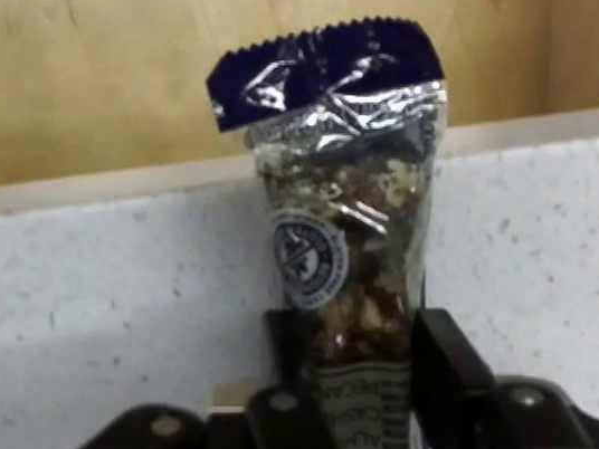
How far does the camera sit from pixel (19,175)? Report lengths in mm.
Measured from the camera, pixel (19,175) is 339 millimeters away.
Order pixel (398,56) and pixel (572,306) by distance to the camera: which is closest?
Weighing pixel (398,56) against pixel (572,306) for camera distance, the nearer is pixel (398,56).
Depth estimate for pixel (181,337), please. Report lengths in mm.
Pixel (181,337) is at a depth of 202 millimeters.
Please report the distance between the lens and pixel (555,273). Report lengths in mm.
The estimated depth of pixel (555,273) from the camera is 209 millimeters.
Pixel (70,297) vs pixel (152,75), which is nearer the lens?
Of pixel (70,297) and pixel (152,75), nearest the camera position is pixel (70,297).
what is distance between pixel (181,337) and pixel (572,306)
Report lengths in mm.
As the crow flies, pixel (181,337) to pixel (572,306) is 98 millimeters.
